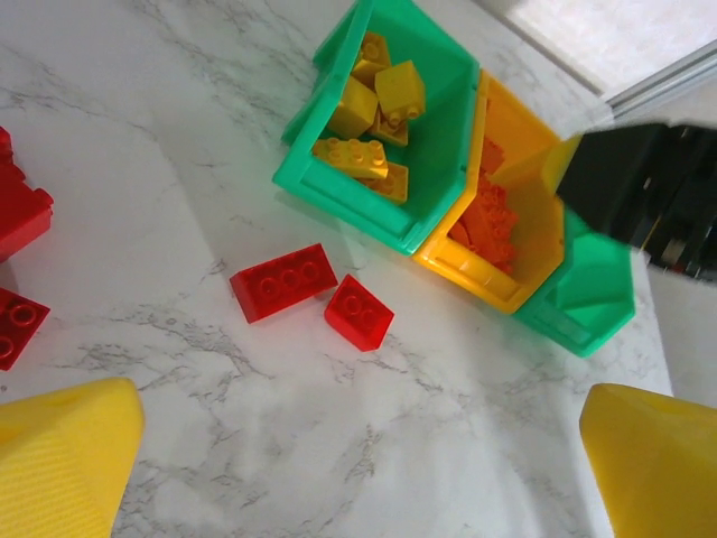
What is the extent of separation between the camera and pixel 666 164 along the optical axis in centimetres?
20.8

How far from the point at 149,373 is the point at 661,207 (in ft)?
0.902

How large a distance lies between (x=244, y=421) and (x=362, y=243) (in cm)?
16.0

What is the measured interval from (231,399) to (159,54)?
233mm

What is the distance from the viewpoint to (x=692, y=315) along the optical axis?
636 mm

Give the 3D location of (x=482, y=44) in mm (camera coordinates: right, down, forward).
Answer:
(159, -283, 552)

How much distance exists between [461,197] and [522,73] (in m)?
0.382

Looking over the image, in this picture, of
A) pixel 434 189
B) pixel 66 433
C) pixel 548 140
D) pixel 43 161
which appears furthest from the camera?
pixel 548 140

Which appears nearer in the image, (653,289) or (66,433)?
(66,433)

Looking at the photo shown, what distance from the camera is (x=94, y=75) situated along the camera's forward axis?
265 mm

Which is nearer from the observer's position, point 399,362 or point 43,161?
point 43,161

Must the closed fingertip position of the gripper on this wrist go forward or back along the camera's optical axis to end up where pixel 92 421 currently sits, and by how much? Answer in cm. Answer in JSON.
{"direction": "back", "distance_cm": 1.8}

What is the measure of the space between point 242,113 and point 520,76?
16.97 inches

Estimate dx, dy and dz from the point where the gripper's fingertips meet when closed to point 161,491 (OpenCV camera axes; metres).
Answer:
(-0.103, 0.088, 0.133)

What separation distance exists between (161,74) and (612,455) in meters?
0.320

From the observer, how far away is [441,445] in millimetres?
343

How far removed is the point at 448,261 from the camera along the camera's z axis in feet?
1.145

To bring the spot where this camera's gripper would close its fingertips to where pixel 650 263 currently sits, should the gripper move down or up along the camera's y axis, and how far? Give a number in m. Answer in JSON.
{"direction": "up", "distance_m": 0.031}

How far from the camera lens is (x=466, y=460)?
35.3cm

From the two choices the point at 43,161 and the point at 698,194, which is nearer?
the point at 698,194

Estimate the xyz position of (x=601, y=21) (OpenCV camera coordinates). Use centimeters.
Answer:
(35.6, -35.7, 63.2)

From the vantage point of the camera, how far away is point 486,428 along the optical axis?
14.80 inches

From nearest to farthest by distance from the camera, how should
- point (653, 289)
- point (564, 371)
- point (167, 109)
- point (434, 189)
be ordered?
1. point (167, 109)
2. point (434, 189)
3. point (564, 371)
4. point (653, 289)

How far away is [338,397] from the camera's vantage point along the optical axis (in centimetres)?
30.3

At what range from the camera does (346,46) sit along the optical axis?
28.8cm

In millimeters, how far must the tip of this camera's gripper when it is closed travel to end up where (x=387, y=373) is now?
243

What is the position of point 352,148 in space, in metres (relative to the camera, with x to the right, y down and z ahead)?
(-0.003, -0.088, 0.326)
